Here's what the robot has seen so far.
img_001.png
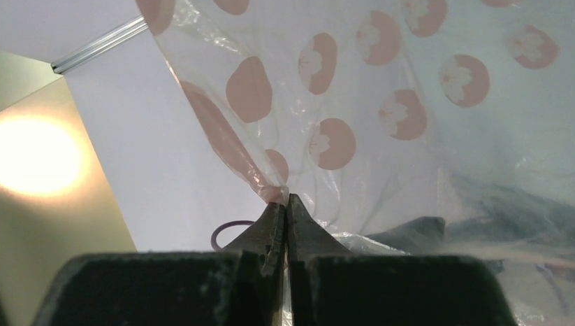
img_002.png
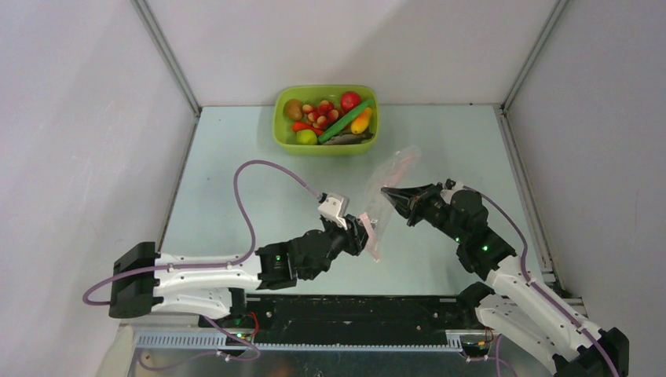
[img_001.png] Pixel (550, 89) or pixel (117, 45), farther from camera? pixel (117, 45)
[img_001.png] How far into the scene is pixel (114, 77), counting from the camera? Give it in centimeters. 67.3
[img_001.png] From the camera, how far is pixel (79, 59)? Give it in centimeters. 65.5
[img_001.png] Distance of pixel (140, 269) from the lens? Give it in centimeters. 3.4
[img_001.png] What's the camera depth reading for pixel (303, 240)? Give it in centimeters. 8.7
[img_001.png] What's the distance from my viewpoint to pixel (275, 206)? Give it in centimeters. 12.2
